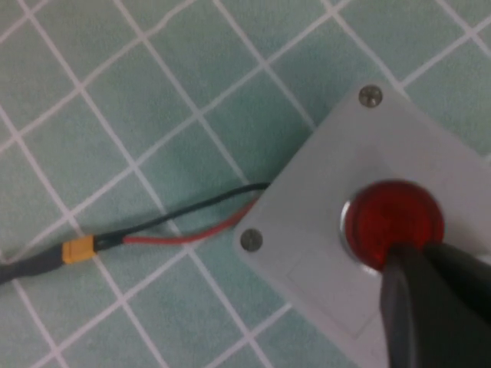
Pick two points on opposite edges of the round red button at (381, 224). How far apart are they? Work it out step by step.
Actual size ≈ 2.6 cm
Edge pixels: (347, 242), (433, 199)
Apparent size = √((433 − 347)² + (242 − 199)²) = 96 px
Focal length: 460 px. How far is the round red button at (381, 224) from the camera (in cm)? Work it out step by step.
Depth = focal length × actual size ÷ apparent size = 460 × 2.6 ÷ 96 = 12.5 cm
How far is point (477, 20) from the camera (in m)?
0.213
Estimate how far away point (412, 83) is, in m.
0.215
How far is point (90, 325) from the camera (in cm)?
22.3
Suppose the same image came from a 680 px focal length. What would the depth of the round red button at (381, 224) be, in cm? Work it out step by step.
Depth = focal length × actual size ÷ apparent size = 680 × 2.6 ÷ 96 = 18.4 cm
